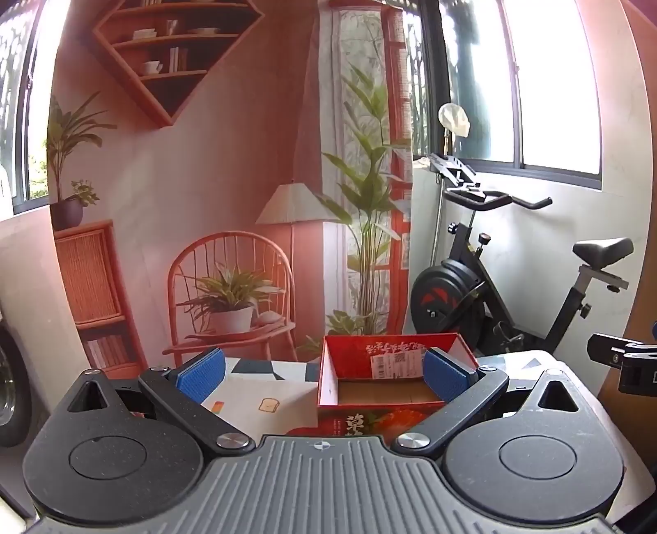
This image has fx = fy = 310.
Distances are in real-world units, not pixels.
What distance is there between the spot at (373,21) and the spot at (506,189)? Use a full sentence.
Measured point to point, the spot at (373,21) and the spot at (506,189) are 895mm apart.
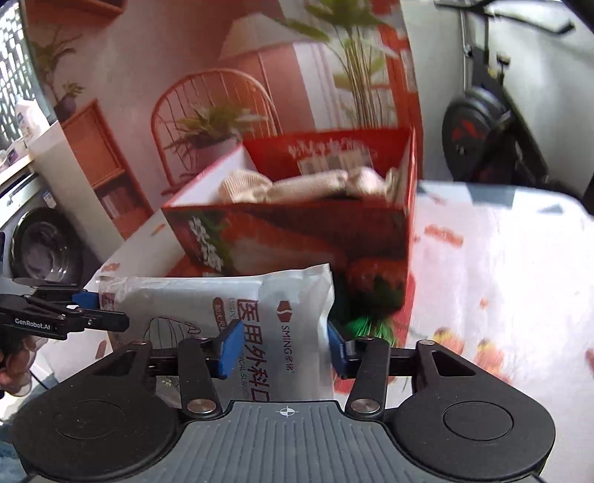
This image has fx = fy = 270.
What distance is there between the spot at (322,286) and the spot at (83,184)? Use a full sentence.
Measured point to point, the spot at (322,286) and the spot at (83,184) are 1559mm apart.
